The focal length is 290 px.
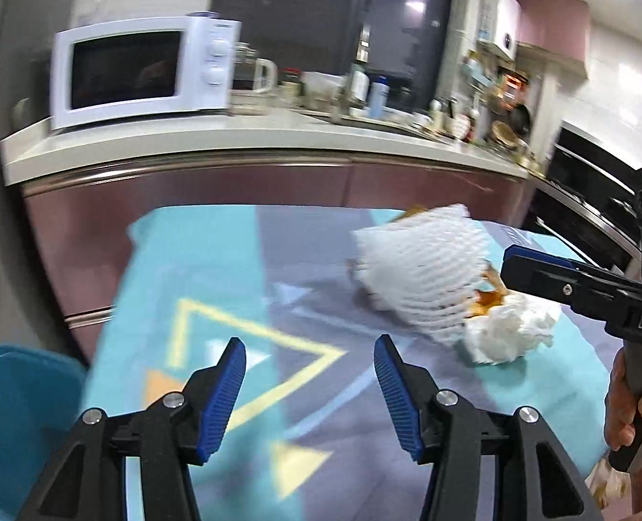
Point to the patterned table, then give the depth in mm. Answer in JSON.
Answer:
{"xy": [230, 269], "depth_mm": 277}

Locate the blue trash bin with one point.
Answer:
[6,430]

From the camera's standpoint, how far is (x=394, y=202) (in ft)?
2.796

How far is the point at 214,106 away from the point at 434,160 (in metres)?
0.673

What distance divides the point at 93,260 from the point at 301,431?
0.547 metres

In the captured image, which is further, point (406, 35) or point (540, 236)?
point (406, 35)

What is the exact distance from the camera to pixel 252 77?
870mm

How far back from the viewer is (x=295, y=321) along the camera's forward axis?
0.238 meters

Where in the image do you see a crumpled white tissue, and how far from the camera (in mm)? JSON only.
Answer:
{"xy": [509, 329], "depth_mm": 215}

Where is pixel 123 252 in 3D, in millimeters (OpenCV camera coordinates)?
(-393, -19, 493)

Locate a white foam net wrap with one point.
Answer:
(425, 277)

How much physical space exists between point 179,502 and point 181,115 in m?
0.768

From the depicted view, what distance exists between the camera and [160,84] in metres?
0.513

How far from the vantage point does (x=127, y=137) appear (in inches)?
15.27

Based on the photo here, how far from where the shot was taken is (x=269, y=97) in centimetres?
92.8

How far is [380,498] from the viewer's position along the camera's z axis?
4.94 inches

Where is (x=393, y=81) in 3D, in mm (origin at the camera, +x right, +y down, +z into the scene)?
(438, -1066, 1472)

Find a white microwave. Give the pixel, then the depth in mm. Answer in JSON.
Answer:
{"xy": [140, 74], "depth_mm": 472}

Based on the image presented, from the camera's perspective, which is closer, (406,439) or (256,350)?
(406,439)

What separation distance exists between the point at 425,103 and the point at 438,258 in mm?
1899

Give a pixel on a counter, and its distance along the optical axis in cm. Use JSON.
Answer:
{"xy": [211, 146], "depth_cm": 48.4}

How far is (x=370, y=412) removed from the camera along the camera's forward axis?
0.582 ft

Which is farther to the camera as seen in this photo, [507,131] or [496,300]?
[507,131]
